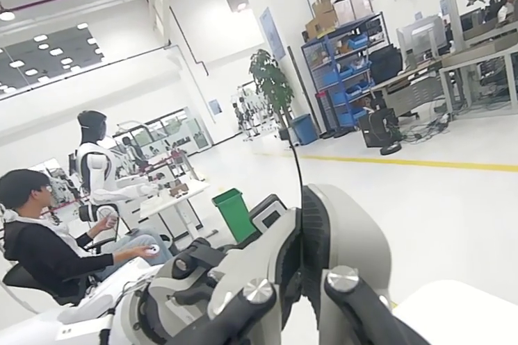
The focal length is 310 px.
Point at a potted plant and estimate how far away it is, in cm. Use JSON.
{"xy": [270, 82], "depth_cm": 540.8}
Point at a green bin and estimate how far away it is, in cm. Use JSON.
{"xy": [231, 204], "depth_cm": 266.0}
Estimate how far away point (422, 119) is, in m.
4.15
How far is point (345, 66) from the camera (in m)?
4.88
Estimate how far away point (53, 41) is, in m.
5.89
